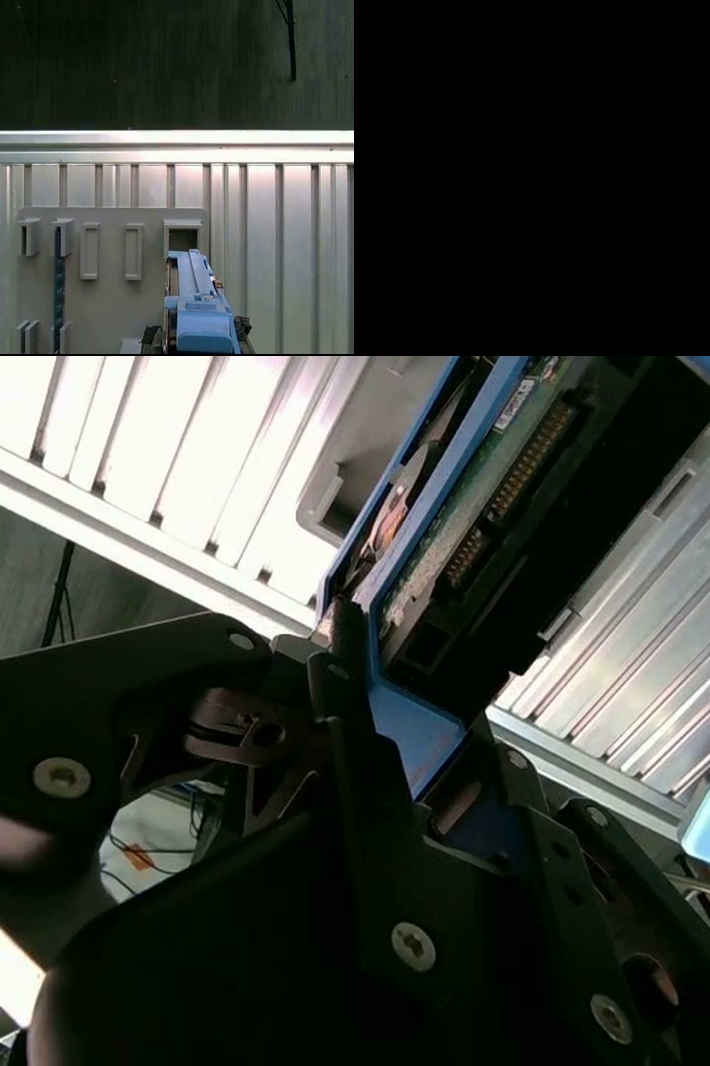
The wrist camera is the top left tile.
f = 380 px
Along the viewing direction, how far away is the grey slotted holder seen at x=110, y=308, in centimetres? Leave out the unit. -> 40.1
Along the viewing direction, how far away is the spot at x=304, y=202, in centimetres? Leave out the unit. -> 41.5
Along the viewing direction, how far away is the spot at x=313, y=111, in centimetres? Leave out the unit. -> 124.2
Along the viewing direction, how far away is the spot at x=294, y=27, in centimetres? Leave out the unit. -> 125.8
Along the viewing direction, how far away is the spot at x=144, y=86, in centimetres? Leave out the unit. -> 123.4
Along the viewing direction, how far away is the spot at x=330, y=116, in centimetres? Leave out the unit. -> 124.2
